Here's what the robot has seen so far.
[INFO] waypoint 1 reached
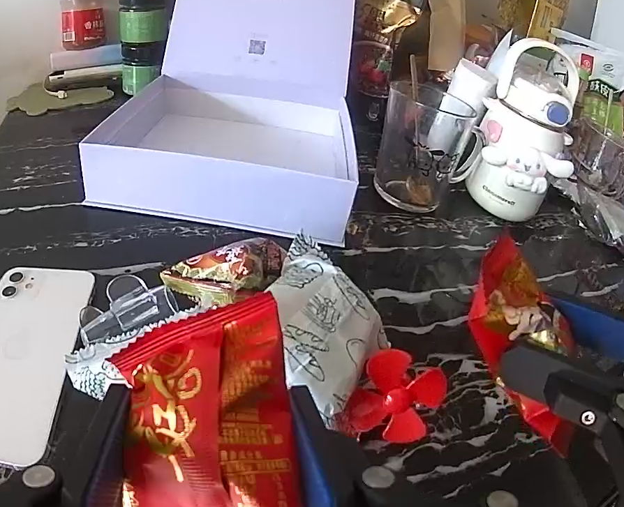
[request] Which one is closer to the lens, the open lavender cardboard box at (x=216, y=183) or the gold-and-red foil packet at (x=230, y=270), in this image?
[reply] the gold-and-red foil packet
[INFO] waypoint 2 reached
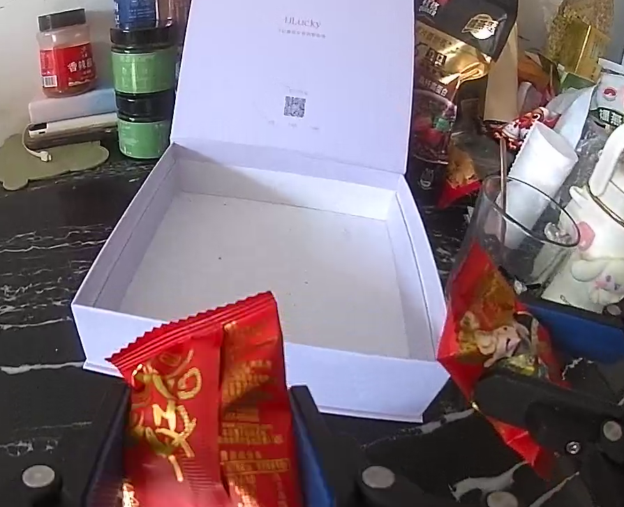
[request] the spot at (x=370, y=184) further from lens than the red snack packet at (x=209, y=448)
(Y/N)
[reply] Y
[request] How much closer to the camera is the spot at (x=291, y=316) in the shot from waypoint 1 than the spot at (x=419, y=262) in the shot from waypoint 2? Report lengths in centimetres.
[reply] 12.3 centimetres
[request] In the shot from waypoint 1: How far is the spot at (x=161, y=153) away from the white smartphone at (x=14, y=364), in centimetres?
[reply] 18.5 centimetres
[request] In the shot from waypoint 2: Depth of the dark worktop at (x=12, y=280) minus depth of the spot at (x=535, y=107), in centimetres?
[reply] -27.6 centimetres
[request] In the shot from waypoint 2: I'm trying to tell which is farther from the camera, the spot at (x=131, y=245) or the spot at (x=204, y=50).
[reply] the spot at (x=204, y=50)
